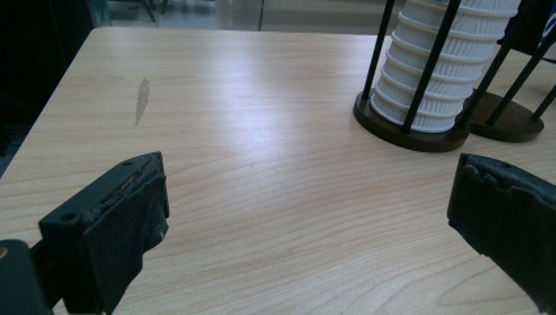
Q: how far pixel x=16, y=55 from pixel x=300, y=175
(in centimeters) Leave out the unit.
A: 125.8
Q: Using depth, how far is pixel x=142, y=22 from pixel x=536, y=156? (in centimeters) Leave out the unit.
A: 323.8
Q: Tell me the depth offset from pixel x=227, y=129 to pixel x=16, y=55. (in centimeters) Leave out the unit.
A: 74.3
